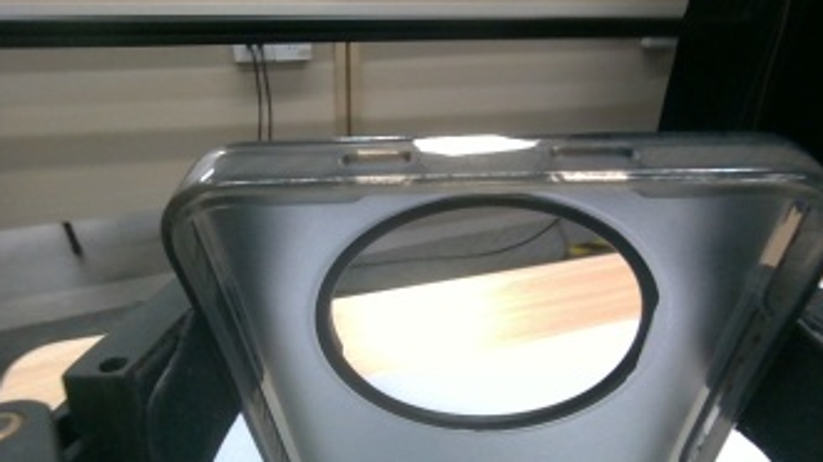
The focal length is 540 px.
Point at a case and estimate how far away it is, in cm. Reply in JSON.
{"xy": [717, 207], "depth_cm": 6.1}
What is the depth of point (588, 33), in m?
1.095
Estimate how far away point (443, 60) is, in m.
1.432
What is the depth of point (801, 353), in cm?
7.3
